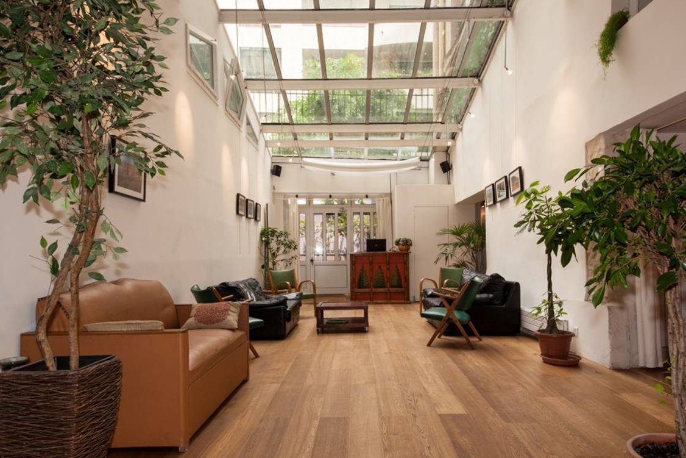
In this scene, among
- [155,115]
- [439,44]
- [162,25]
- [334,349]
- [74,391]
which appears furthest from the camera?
[439,44]

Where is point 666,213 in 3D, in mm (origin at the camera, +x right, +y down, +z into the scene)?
(1167, -56, 1610)

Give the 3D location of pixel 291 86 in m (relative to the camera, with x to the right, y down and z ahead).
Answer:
(-0.93, -2.57, 8.30)

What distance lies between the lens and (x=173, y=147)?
15.8 ft

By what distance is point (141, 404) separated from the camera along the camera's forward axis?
2575mm

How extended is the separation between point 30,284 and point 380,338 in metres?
4.28

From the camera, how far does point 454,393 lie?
3600 millimetres

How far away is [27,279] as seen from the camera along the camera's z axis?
274 cm

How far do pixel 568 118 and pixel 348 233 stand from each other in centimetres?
799

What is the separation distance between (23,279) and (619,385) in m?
4.41

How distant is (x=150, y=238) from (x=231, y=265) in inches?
122

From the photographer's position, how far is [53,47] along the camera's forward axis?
76.6 inches

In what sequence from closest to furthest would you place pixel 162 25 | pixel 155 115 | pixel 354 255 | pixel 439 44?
pixel 162 25, pixel 155 115, pixel 439 44, pixel 354 255

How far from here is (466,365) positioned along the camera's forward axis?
4.55m

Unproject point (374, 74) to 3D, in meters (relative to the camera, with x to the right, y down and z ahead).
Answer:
(0.59, -2.82, 8.32)

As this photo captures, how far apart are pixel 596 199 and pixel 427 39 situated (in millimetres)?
6449

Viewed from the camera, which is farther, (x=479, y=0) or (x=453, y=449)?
(x=479, y=0)

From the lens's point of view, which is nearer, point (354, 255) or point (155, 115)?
point (155, 115)

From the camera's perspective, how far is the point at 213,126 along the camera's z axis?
6.44m

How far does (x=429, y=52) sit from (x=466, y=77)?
1030 millimetres

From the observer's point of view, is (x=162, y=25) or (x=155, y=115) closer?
(x=162, y=25)

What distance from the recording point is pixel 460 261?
32.3 ft

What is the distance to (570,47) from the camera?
4789 millimetres
